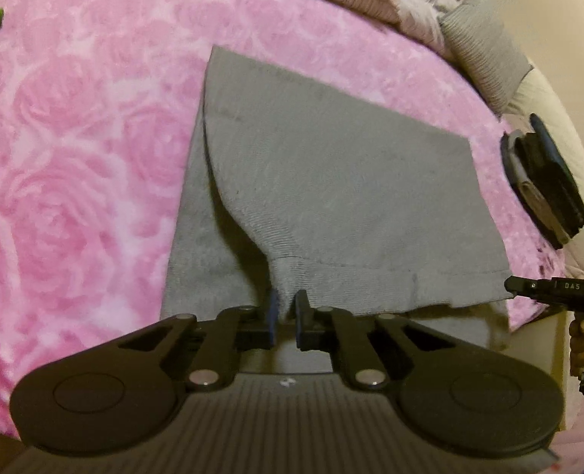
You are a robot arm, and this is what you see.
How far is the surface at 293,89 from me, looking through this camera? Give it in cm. Approx. 31.9 centimeters.
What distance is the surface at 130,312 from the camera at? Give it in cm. Approx. 17.5 centimeters.
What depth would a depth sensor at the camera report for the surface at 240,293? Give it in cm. Approx. 19.6 centimeters.
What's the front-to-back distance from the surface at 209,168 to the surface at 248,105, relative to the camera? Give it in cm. Approx. 4.5 centimeters.
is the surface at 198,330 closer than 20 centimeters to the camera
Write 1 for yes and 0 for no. 1
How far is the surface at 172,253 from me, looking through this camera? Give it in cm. Approx. 19.5 centimeters.
